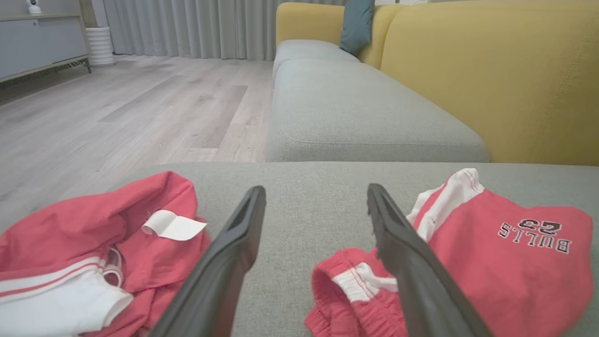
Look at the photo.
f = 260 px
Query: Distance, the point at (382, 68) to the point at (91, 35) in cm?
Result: 286.1 cm
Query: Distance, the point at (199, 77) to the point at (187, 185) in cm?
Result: 259.7 cm
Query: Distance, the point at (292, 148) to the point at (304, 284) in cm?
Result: 40.2 cm
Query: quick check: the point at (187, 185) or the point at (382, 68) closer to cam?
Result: the point at (187, 185)
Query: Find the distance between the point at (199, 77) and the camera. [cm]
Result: 256.1 cm
